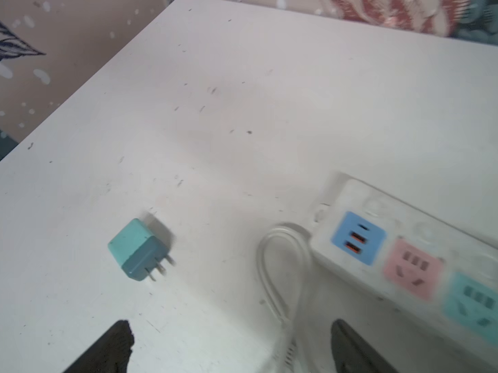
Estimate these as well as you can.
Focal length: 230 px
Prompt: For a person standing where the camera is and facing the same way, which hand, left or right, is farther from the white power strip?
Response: left

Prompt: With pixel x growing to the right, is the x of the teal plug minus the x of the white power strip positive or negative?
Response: negative

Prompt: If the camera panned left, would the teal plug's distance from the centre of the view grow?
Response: no

